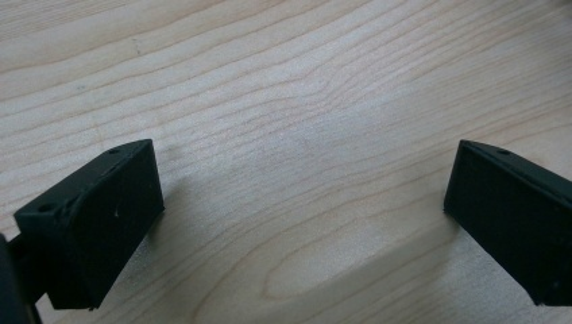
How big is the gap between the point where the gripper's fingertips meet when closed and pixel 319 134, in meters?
0.012

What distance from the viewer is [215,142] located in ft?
0.369

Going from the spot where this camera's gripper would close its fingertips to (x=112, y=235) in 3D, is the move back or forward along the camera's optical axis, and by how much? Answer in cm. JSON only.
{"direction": "back", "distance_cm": 4.3}

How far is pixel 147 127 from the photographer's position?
0.372 ft

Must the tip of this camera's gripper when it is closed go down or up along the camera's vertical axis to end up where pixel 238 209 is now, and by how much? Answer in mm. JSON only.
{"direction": "down", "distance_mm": 22}

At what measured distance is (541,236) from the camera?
6.2 cm

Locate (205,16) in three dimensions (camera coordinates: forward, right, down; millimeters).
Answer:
(131, -36, -65)

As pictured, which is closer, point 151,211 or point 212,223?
point 151,211

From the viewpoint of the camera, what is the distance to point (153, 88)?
0.390 ft

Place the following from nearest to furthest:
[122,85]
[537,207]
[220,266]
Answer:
[537,207]
[220,266]
[122,85]

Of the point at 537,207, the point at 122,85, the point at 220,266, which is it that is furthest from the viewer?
the point at 122,85

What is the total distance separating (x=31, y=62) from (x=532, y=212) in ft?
0.582

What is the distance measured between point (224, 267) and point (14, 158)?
3.50 inches

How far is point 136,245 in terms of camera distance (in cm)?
7.4

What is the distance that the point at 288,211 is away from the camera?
0.344 ft

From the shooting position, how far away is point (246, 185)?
10.7 centimetres

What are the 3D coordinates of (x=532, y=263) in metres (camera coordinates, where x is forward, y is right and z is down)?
(0.065, 0.055, 0.023)

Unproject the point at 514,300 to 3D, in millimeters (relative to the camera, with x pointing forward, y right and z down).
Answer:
(86, 67, 41)

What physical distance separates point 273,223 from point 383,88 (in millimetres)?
72

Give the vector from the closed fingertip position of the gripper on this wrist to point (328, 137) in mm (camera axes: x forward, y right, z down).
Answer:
(7, 12, -5)

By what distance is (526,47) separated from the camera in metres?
0.131

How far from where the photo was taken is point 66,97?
116mm

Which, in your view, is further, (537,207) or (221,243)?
(221,243)

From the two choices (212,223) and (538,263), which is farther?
(212,223)

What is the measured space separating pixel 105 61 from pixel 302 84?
83 mm

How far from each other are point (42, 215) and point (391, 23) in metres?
0.142

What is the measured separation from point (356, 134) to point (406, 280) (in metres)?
0.055
